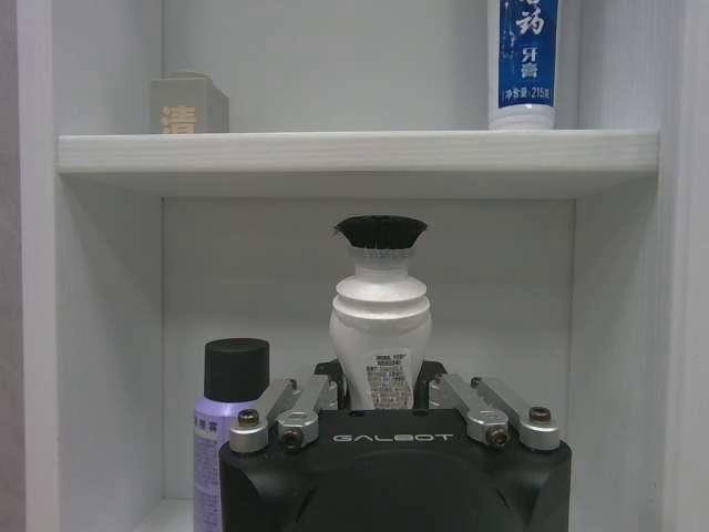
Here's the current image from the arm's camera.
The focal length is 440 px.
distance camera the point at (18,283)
The depth is 21.6 cm.

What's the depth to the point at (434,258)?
Close to 27.6 cm.

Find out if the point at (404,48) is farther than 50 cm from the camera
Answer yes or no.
no

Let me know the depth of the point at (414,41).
It's 26.7 cm away.

